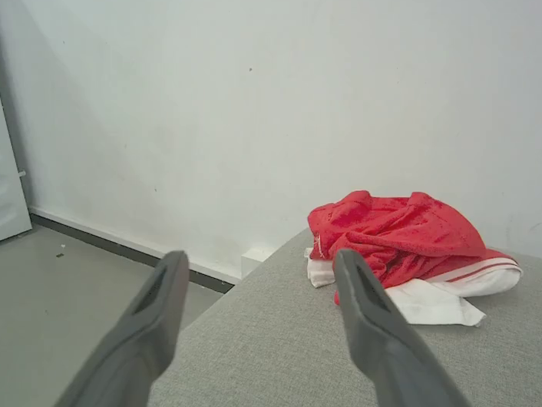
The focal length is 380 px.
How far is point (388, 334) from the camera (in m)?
0.073
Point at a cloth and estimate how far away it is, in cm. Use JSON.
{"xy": [432, 303], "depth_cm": 34.1}
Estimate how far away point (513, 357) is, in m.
0.305
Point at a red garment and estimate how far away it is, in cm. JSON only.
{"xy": [408, 233], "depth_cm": 38.6}
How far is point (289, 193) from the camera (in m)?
0.841
